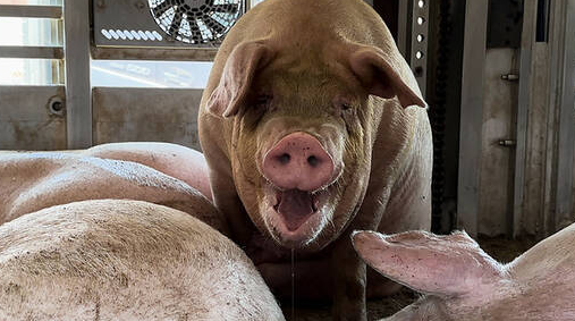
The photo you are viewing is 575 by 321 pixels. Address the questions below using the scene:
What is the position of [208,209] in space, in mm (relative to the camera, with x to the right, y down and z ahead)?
(-293, 180, 2755)

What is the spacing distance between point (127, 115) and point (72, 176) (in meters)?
2.47

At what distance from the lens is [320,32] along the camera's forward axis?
2898 millimetres

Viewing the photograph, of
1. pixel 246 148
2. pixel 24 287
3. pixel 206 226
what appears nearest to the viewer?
pixel 24 287

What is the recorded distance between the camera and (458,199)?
5.27m

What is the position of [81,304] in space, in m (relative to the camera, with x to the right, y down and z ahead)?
(-0.37, 0.26, 1.33)

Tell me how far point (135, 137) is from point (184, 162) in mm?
1300

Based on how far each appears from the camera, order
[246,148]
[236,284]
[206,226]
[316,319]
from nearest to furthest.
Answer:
[236,284]
[206,226]
[246,148]
[316,319]

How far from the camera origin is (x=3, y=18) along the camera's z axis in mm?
5213

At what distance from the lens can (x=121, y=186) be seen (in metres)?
2.74

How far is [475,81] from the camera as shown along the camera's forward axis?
17.1ft

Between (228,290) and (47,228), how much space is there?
49cm

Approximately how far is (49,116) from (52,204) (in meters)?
2.72

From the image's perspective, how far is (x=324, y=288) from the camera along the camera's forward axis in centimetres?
361

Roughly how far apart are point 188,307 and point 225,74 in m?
1.38

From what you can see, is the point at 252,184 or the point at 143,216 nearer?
the point at 143,216

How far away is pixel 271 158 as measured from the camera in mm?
2275

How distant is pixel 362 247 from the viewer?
195 cm

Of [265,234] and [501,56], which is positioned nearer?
[265,234]

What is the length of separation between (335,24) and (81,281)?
6.07 feet

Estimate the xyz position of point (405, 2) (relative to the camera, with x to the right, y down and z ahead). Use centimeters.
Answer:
(81, -109, 515)

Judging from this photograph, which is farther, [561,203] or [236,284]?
[561,203]

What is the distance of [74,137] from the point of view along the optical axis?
5.27 metres
